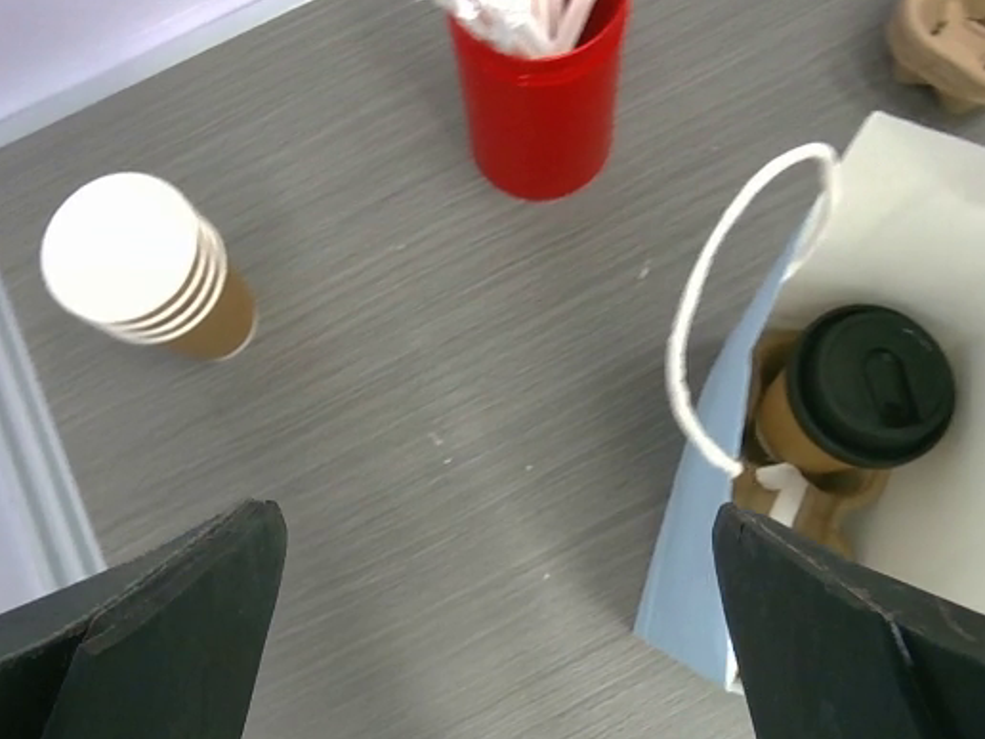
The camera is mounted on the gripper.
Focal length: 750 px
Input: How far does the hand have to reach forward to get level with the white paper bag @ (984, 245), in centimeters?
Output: 17.4 centimeters
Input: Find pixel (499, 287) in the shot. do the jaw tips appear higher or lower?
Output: lower
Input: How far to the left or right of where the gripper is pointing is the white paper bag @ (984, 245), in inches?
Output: 8.0 inches right
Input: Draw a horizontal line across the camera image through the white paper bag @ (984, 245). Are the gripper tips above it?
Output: no
